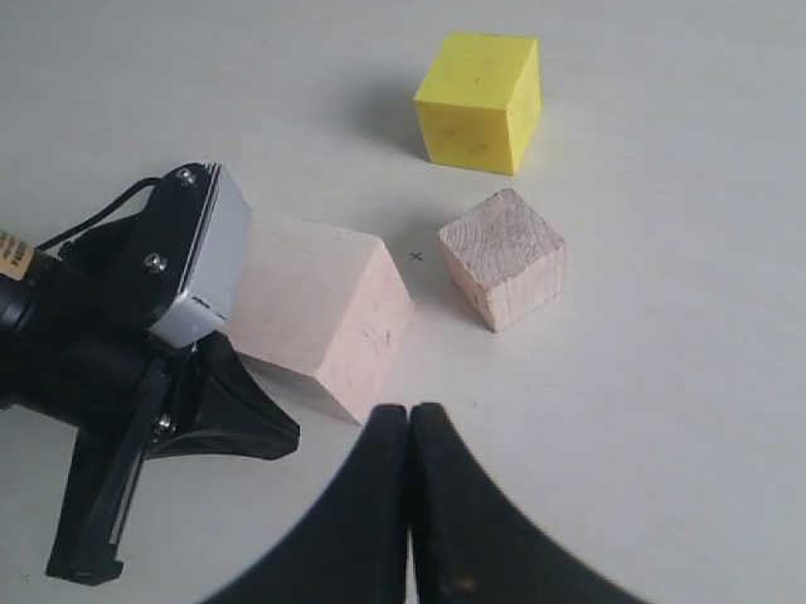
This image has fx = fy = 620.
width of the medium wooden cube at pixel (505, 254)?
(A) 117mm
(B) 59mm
B
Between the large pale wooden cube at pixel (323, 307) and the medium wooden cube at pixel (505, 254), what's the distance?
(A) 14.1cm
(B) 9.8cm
B
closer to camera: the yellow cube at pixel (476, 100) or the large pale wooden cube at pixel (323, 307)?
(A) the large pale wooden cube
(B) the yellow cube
A
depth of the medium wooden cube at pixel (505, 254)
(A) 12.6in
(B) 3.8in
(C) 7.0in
A
